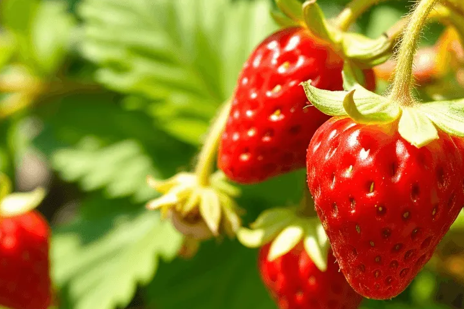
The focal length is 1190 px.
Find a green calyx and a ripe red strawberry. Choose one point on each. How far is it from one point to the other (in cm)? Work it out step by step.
Green calyx: pixel (405, 117), depth ≈ 18.7 cm
Ripe red strawberry: pixel (385, 200), depth ≈ 18.5 cm
Gap in the image plane ≈ 1.3 cm
Depth gap = 18.7 − 18.5 = 0.2 cm
Total distance = √(gap in the image plane² + depth gap²) = √(1.3² + 0.2²) = 1.3 cm
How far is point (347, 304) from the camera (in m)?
0.22
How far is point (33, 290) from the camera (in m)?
0.28
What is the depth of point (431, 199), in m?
0.19
